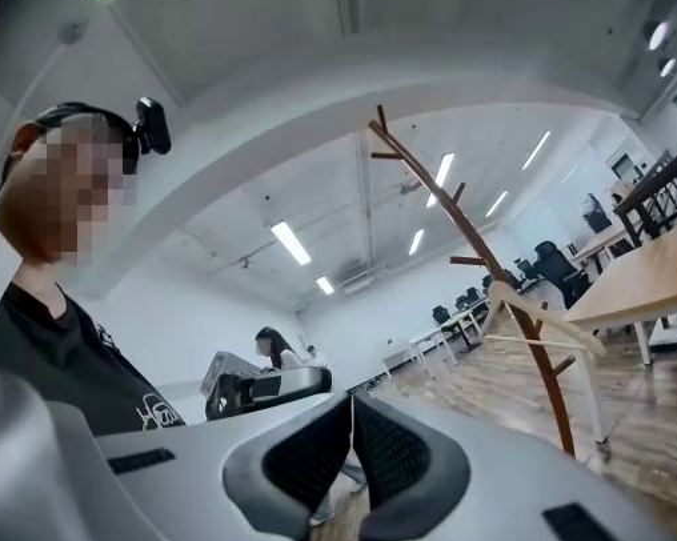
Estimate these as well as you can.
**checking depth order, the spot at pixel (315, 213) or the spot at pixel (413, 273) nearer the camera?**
the spot at pixel (315, 213)

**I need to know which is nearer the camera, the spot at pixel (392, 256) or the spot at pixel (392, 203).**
the spot at pixel (392, 203)

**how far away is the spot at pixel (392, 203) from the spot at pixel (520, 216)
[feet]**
14.9 feet

